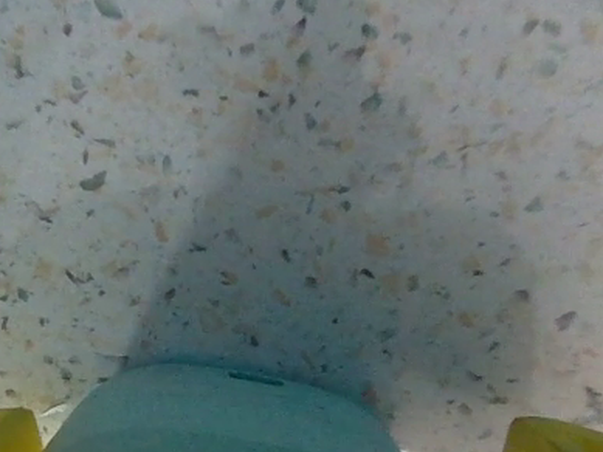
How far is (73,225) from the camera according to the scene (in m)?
0.09

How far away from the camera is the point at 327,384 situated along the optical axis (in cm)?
10.3

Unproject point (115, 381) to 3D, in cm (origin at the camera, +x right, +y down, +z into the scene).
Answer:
(-2.8, 2.4, 9.0)

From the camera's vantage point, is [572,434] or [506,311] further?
[506,311]

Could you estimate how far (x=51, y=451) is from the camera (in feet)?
0.26

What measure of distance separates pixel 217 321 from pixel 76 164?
1.33 inches

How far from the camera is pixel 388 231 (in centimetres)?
9.7

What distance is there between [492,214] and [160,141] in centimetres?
5.3

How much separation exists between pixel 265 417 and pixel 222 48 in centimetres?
5.3

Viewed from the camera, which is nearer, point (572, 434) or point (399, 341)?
point (572, 434)

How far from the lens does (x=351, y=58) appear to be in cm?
9.0

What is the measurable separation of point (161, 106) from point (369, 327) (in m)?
0.05

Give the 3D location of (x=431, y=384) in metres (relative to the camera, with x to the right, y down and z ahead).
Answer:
(0.022, 0.027, 0.104)

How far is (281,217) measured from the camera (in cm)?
9.5

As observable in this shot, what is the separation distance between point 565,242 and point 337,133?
0.134 feet

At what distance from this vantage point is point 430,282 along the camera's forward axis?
0.326ft

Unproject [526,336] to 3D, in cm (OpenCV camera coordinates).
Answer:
(3.7, 1.8, 10.3)

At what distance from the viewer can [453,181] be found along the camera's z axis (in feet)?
0.31

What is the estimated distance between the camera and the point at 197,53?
8.8cm

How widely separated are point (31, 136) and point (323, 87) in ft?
0.15
